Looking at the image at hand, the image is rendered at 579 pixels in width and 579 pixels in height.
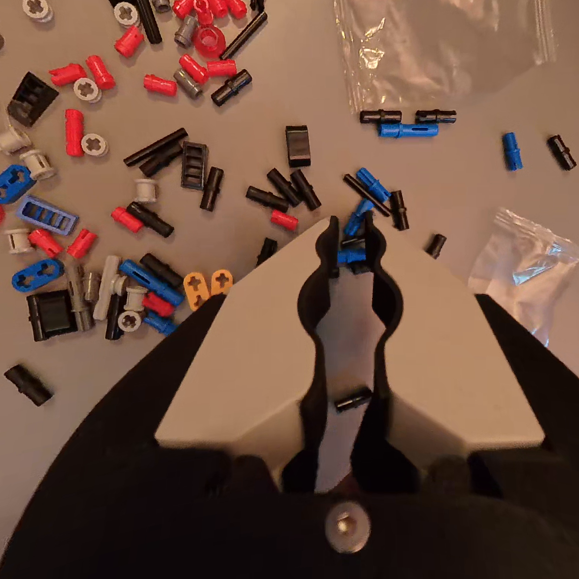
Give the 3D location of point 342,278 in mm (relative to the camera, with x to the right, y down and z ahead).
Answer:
(24, -5, 156)

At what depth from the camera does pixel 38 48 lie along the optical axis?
0.468 ft

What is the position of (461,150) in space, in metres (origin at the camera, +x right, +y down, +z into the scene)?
(0.074, -0.059, 0.148)

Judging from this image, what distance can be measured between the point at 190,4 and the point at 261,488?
15.2 centimetres

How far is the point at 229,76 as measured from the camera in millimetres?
144

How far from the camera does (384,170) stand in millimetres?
150

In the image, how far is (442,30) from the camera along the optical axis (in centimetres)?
14.1

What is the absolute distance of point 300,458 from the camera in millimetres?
166

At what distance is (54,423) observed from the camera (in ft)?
0.533

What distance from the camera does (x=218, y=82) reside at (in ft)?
0.473

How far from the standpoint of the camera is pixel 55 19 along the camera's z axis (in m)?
0.141

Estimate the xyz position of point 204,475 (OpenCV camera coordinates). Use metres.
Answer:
(-0.011, 0.027, 0.064)

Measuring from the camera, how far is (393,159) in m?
0.149
